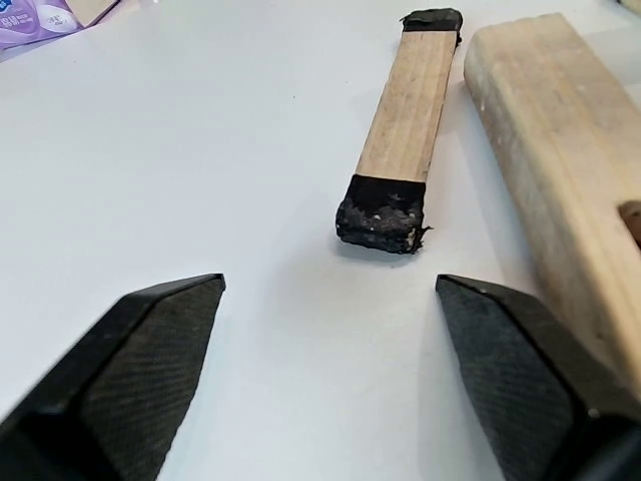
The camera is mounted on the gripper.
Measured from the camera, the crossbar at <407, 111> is 12.4 centimetres away.
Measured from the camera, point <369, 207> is 10.4 centimetres away.
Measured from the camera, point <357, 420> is 8.2 centimetres away.
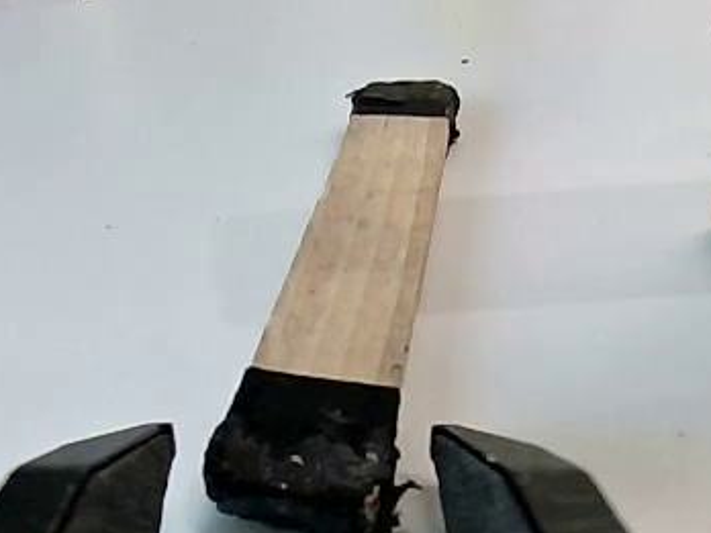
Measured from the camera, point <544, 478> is 7.3 centimetres away.
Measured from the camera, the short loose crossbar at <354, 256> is 12.9 centimetres away.
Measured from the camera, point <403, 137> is 16.7 centimetres away.
